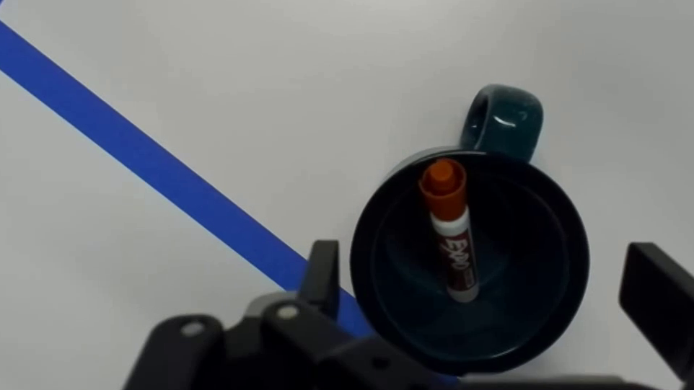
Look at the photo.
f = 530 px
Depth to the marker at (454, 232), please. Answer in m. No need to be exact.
0.23m

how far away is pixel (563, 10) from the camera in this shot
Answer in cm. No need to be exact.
29cm

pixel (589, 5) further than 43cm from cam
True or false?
false

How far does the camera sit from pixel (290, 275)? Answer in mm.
328mm

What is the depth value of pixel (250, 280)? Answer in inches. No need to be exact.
13in

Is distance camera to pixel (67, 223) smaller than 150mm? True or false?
false

